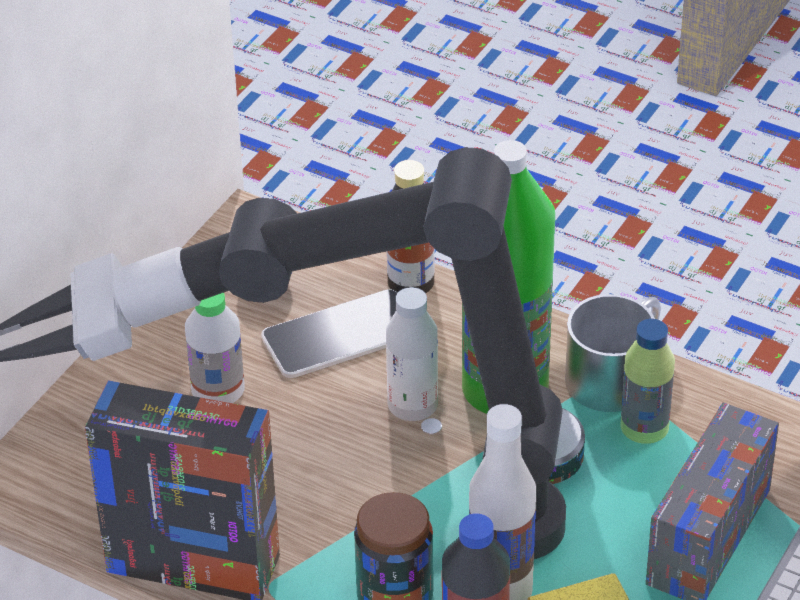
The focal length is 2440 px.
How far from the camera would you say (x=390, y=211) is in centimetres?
208.5

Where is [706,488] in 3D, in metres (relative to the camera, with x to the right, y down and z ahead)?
(0.281, 0.173, 2.239)

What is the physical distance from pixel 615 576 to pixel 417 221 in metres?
0.408

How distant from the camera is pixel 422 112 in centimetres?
425.6

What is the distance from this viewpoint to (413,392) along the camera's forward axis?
241.1 centimetres

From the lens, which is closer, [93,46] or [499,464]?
[499,464]

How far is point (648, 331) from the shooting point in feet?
7.659

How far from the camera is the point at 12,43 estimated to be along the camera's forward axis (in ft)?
7.230

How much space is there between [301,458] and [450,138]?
1.859 meters

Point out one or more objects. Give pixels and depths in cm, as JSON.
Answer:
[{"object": "box", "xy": [711, 503], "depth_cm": 222.6}, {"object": "bottle", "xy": [648, 384], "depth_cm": 235.4}]

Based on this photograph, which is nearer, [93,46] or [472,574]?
[472,574]

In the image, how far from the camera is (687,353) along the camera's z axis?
12.522 feet

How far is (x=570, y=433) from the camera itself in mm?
2375

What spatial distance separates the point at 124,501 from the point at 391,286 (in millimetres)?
470

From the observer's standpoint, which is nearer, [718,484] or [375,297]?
[718,484]

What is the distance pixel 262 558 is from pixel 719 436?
0.441 meters

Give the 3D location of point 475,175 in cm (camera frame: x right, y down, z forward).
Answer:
(6.3, -10.4, 203.6)

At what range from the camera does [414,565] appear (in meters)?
2.201
